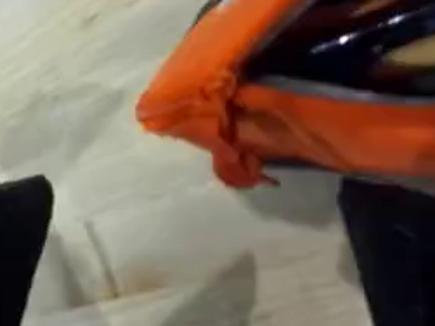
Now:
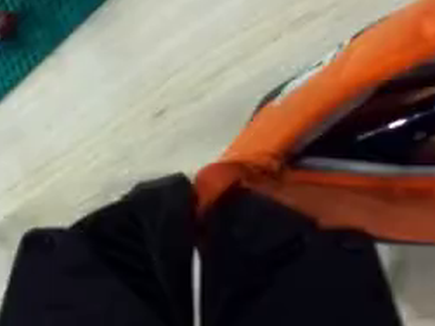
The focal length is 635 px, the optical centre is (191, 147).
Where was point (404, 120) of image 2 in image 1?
[358, 33]
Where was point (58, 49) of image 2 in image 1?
out of view
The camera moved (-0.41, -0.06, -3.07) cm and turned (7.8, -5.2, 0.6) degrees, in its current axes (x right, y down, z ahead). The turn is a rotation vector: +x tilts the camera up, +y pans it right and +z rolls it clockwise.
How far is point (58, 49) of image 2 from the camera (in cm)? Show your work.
Match in image 1: out of view, so can't triangulate
Estimated depth ≈ 43.1 cm
